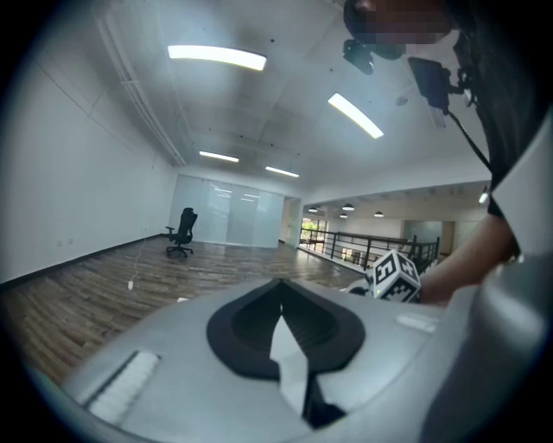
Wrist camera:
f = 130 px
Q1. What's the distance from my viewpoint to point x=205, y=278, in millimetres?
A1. approx. 1781 millimetres

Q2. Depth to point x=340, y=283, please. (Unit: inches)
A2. approx. 87.7 inches

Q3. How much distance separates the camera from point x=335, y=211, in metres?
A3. approx. 5.083 metres

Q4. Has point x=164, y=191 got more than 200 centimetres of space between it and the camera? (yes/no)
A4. yes

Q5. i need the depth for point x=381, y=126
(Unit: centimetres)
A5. approx. 201.8 centimetres

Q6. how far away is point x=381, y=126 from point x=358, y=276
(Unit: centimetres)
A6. approx. 344.6 centimetres

